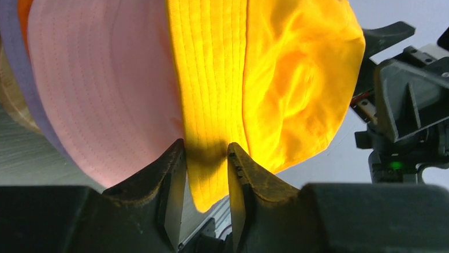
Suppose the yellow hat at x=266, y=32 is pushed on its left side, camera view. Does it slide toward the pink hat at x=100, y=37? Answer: No.
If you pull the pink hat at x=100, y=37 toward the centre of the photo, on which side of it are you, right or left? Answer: Right.
